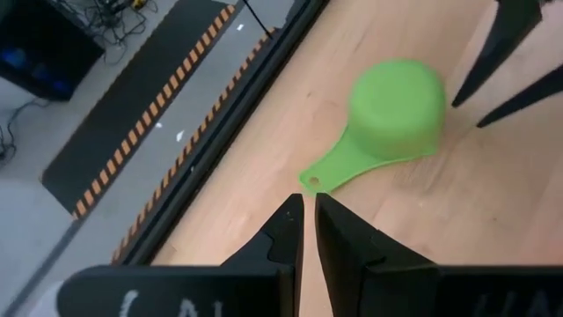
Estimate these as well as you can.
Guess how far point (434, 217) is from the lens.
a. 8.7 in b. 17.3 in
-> a
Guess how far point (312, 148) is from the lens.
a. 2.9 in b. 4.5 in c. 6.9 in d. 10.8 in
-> d
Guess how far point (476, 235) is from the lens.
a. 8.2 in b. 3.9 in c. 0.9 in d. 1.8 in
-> a
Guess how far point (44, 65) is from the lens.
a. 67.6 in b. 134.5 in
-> a
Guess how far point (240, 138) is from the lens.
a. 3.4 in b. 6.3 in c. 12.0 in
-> c
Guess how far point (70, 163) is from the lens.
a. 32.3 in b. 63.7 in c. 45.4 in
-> b
